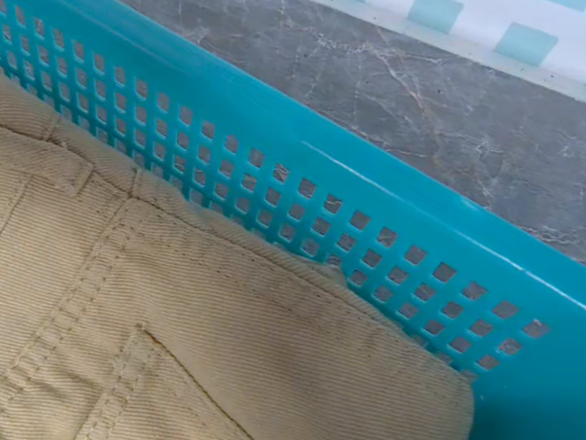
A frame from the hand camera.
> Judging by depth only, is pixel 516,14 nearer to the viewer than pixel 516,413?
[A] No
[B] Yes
[A]
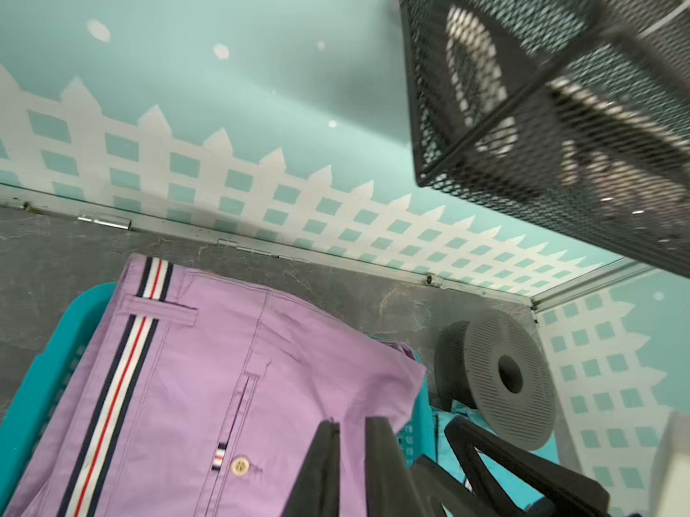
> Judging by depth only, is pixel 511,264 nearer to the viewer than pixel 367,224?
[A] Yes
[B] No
[B]
